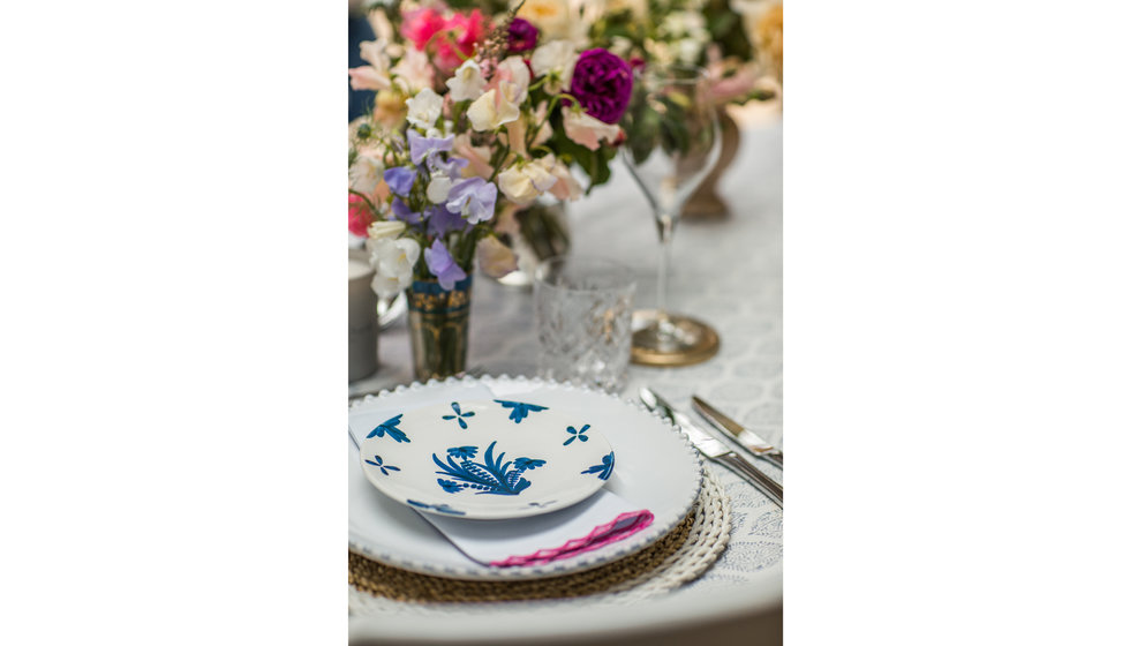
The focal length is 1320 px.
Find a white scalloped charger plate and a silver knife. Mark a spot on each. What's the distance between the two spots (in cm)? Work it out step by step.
White scalloped charger plate: pixel (633, 479), depth ≈ 91.4 cm
Silver knife: pixel (715, 448), depth ≈ 102.2 cm
Gap in the image plane ≈ 7.0 cm
Depth gap = 102.2 − 91.4 = 10.8 cm
Straight-line distance = √(gap in the image plane² + depth gap²) = √(7.0² + 10.8²) = 12.9 cm
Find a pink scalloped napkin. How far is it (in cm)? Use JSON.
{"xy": [518, 531], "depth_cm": 85.1}
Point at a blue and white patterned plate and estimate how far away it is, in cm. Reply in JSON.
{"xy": [486, 457], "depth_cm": 92.4}
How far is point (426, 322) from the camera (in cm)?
111.8
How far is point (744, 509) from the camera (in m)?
0.945
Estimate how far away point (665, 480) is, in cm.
91.0
